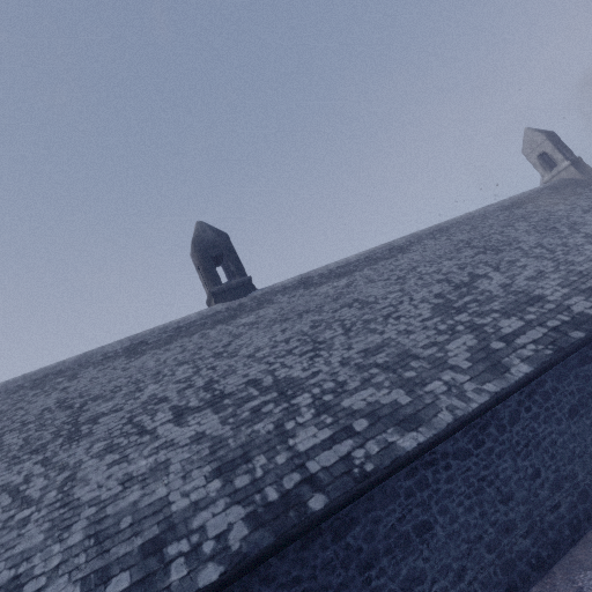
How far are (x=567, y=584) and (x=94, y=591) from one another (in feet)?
25.8

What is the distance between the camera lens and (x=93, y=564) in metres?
6.23

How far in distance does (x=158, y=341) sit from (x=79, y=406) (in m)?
3.37

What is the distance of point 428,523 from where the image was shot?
7.24 m

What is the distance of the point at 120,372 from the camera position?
11.4 metres

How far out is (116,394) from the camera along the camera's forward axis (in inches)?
406

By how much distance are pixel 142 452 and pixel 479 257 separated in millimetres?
13663

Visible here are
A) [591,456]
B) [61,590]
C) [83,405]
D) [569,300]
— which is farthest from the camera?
[569,300]

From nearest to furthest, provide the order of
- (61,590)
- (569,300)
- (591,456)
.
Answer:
(61,590)
(591,456)
(569,300)

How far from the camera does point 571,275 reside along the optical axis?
12.7 metres

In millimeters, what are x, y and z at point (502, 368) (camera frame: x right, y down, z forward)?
(4823, 1670, 9231)

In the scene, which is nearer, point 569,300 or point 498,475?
point 498,475

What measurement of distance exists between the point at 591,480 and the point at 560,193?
17677 millimetres

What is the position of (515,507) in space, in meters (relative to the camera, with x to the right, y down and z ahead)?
(4.23, 4.08, 7.84)

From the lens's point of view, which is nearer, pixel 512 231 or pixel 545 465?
pixel 545 465

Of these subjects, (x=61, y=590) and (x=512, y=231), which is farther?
(x=512, y=231)

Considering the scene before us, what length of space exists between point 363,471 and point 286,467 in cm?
147

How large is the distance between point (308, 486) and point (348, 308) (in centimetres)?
702

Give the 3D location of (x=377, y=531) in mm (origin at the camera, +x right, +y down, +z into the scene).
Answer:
(1397, 4115, 6937)

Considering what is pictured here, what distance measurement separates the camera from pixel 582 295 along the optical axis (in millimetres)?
11603

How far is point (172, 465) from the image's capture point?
7.81 m

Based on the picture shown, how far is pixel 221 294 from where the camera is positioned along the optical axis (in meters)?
14.6

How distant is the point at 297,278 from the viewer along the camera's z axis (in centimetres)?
1581
